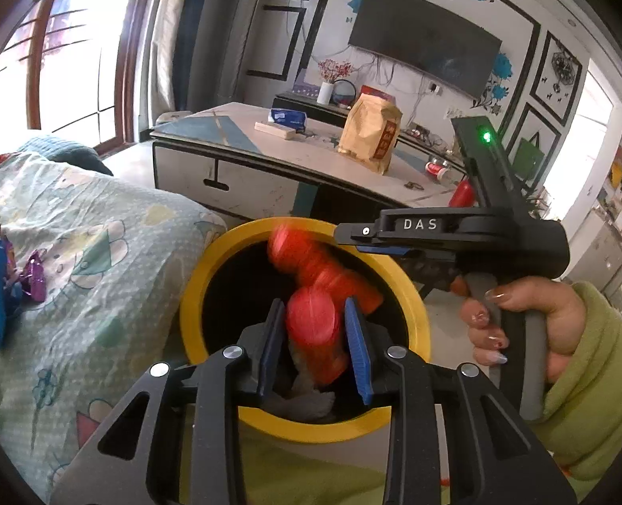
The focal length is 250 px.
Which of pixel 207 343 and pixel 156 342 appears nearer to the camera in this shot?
pixel 156 342

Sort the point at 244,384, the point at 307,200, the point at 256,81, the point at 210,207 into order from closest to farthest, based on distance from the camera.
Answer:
the point at 244,384 < the point at 307,200 < the point at 210,207 < the point at 256,81

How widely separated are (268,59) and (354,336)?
255.8 centimetres

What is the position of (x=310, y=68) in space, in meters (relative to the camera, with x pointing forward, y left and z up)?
(1.770, 0.008, 1.675)

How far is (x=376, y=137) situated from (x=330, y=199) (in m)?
0.27

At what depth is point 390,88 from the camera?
1.71 metres

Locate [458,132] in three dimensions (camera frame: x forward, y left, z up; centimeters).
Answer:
(13.4, -10.3, 8.4)

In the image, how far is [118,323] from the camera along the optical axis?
119 mm

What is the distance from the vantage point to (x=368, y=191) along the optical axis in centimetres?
69.3

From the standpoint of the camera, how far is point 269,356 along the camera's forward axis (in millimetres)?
78

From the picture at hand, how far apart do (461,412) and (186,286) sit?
230 mm

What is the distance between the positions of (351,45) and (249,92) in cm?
109.7

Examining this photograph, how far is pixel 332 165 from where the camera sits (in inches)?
29.68

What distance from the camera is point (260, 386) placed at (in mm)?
65

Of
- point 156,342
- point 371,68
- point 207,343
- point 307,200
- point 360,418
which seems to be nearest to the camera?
point 156,342

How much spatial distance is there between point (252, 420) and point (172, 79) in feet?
6.75

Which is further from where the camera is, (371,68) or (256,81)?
(256,81)

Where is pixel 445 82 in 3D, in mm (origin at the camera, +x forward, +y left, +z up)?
(1472, -1137, 1446)

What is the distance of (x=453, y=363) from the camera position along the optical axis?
86.0 cm

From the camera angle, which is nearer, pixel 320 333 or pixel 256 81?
pixel 320 333

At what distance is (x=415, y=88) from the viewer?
5.359 ft

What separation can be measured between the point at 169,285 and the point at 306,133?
0.94 metres

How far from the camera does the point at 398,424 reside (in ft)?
0.16
